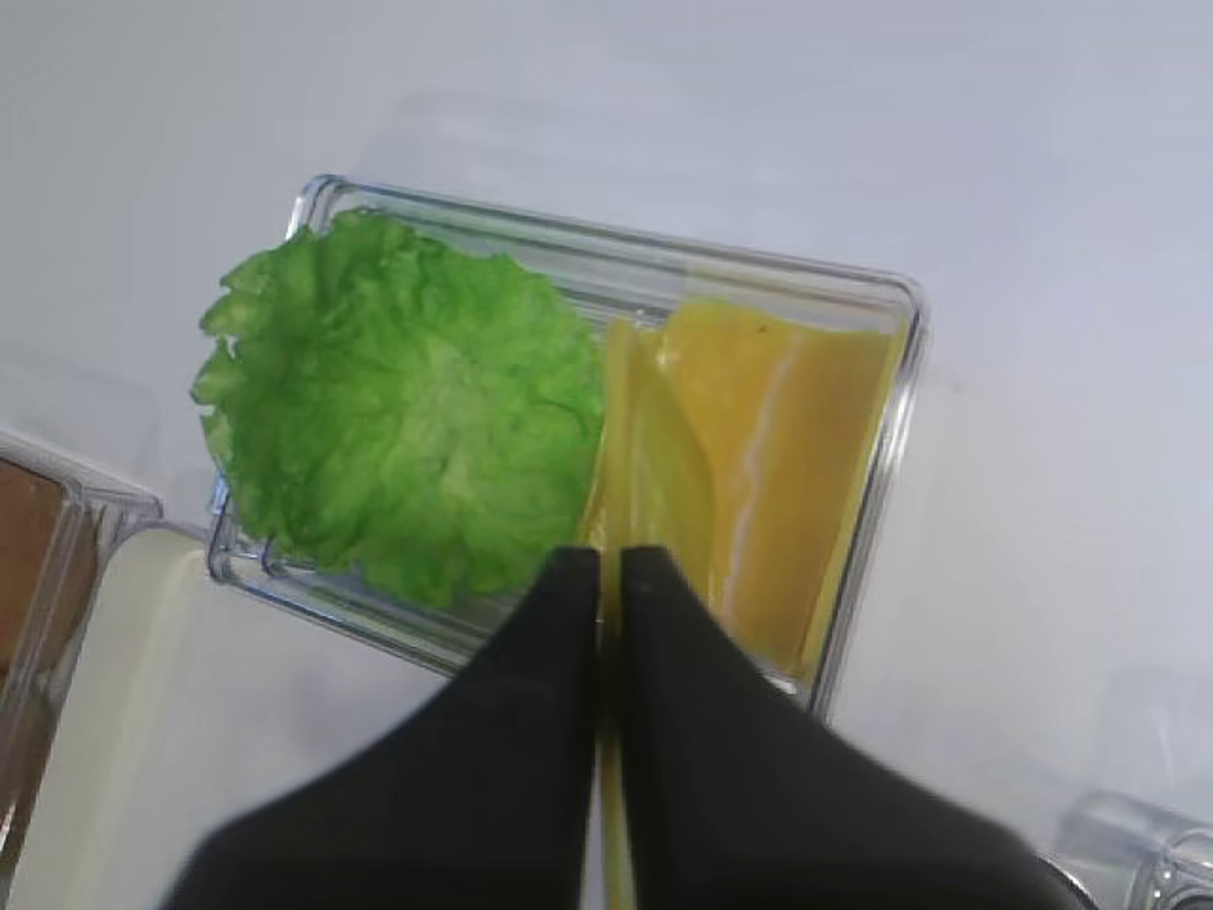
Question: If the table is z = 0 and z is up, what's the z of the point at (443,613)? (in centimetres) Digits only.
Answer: 3

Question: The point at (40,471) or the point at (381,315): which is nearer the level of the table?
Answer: point at (40,471)

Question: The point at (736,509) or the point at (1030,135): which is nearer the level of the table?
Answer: point at (1030,135)

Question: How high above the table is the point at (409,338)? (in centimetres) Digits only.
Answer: 4

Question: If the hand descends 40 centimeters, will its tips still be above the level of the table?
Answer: no

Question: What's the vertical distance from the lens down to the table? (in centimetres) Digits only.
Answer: 30

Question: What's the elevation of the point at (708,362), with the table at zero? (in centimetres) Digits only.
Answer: 4

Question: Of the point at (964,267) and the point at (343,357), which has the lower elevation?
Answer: point at (964,267)

